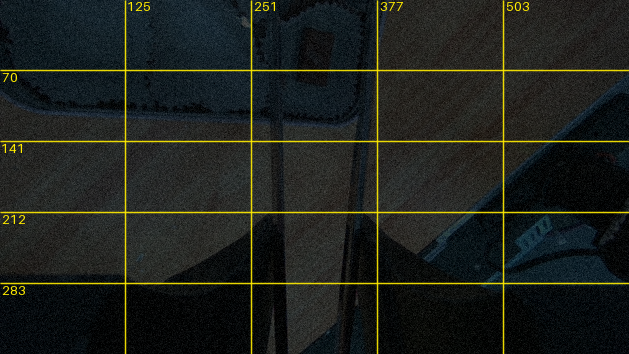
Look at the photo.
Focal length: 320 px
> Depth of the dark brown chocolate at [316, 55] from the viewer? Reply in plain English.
0.204 metres.
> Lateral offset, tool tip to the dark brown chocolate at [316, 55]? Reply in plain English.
Estimate: 0.002 metres left.
